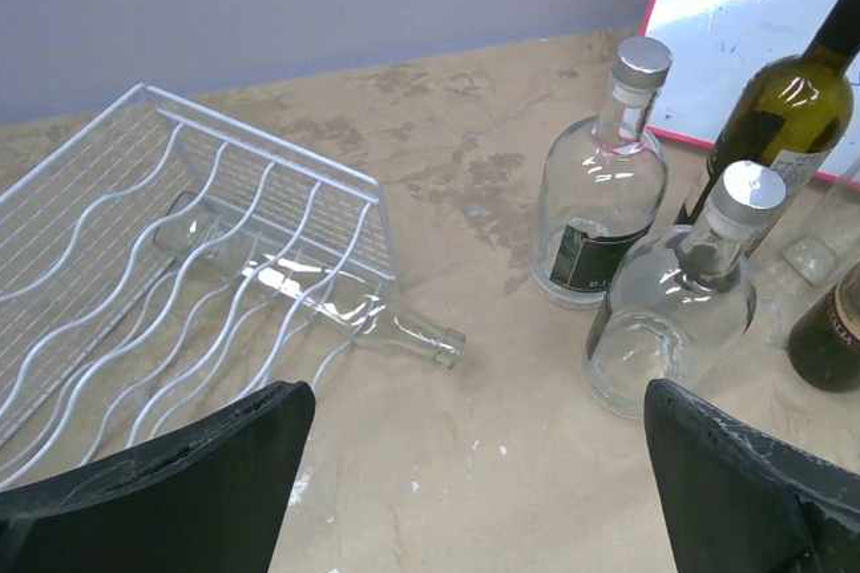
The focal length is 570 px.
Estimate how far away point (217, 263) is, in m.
0.504
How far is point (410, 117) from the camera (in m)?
0.621
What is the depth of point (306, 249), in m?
0.512
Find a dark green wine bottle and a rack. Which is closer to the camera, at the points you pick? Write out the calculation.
Dark green wine bottle: pixel (791, 114), depth ≈ 37.4 cm
Rack: pixel (129, 338), depth ≈ 46.6 cm
Comparison: 37.4 < 46.6
Answer: dark green wine bottle
